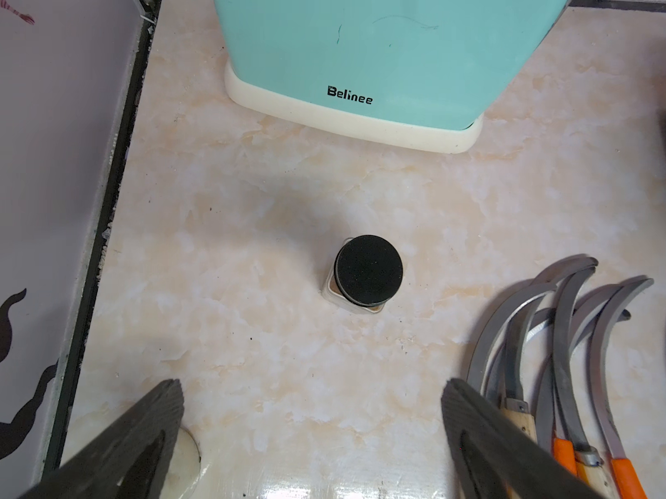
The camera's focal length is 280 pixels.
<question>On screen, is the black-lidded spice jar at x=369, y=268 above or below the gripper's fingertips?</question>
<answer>Above.</answer>
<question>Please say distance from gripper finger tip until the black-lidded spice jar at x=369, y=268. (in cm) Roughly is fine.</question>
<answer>About 9 cm.</answer>
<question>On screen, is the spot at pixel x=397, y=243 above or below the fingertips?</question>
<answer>Above.</answer>
